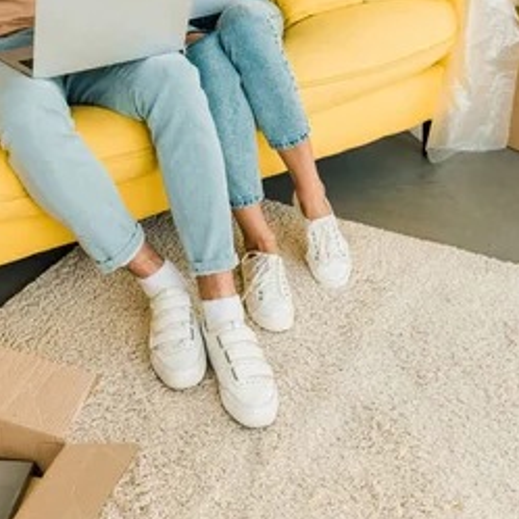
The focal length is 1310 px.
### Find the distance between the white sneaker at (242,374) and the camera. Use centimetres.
It's about 232.6 centimetres away.

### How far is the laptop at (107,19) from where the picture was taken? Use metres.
Its depth is about 2.289 metres.

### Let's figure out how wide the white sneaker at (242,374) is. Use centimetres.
Around 9.5 centimetres, I'd say.

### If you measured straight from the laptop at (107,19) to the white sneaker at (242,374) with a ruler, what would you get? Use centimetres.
About 66.8 centimetres.

